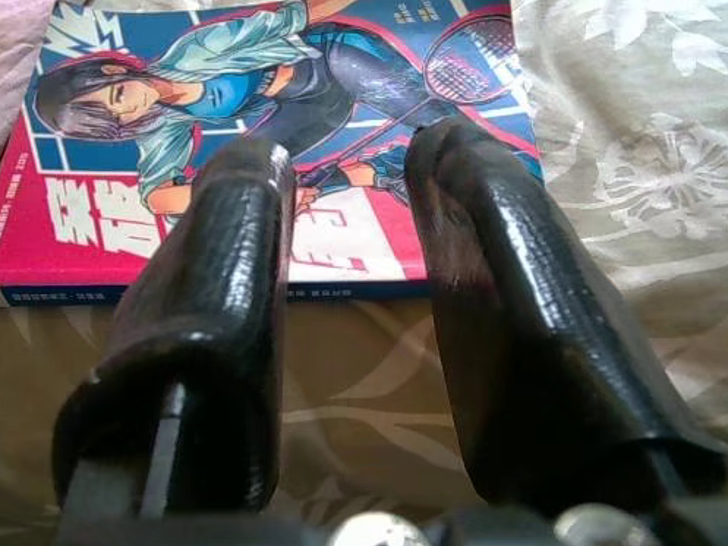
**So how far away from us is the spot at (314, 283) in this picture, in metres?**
About 0.196 m.

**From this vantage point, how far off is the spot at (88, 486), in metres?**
Depth: 0.065 m.

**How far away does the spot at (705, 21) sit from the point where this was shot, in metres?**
Around 0.276 m.

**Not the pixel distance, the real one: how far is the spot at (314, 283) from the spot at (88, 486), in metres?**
My estimate is 0.133 m.

